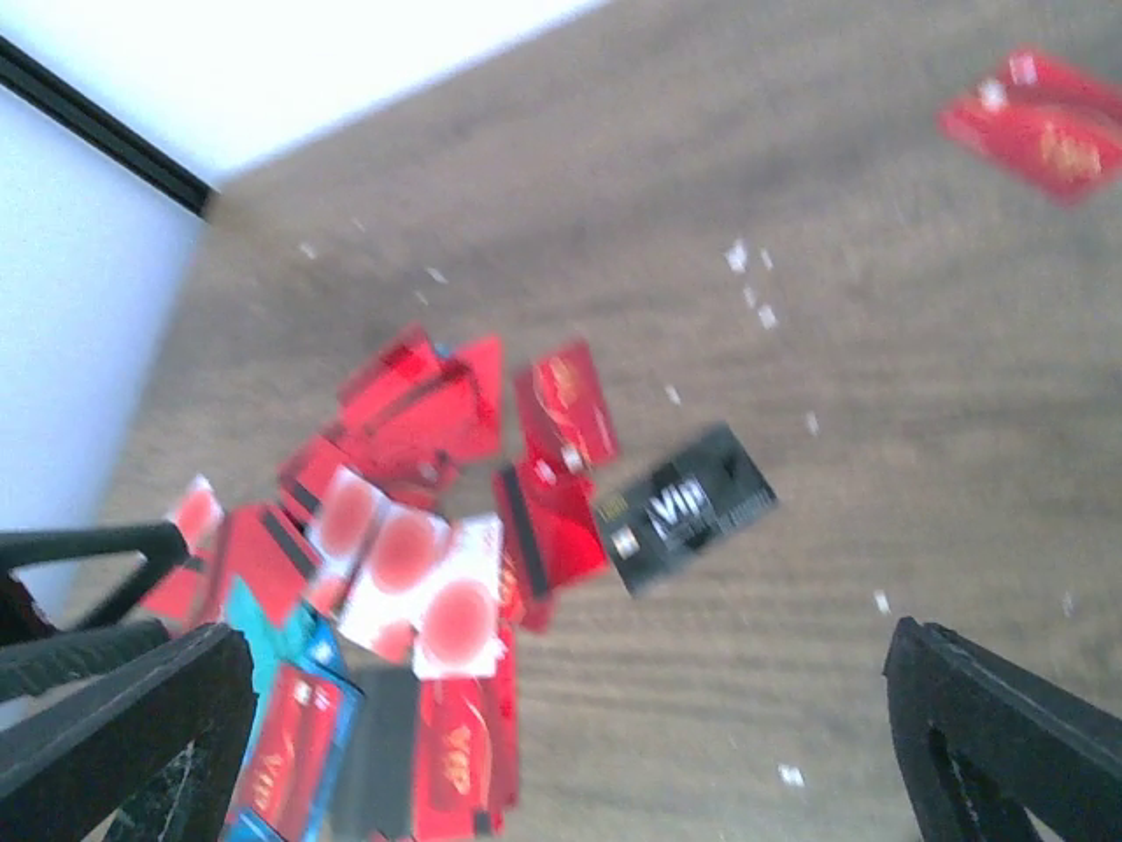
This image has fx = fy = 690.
From the viewpoint of someone looking back toward the camera, is the red card located at (1038, 118) right of the black card located at (707, 492)?
A) no
B) yes
A)
If the red card located at (1038, 118) and the black card located at (707, 492) are sorted by x with reverse=True, which ends up last, the black card located at (707, 492) or the red card located at (1038, 118)?
A) the red card
B) the black card
B)
Taking image rows numbered from the bottom, is the row of the red card located at (1038, 118) minus the row of the black card located at (707, 492) negative or positive?
A) negative
B) positive
B)
